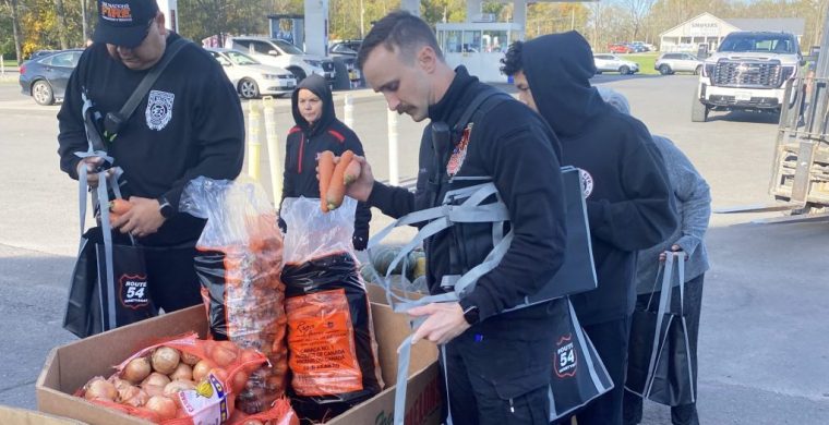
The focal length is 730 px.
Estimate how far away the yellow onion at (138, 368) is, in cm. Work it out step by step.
Edge pixels: (122, 370), (152, 370)
True span ≈ 9.3 cm
Span in pixels = 152 − 122 = 30 px
Distance from the camera = focal length × true span / span in pixels = 730 × 9.3 / 30 = 226.3 cm
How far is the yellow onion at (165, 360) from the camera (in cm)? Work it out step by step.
Edge pixels: (150, 360), (180, 360)
True span ≈ 9.3 cm
Span in pixels = 180 − 150 = 30 px
Distance from the camera = focal length × true span / span in pixels = 730 × 9.3 / 30 = 226.3 cm
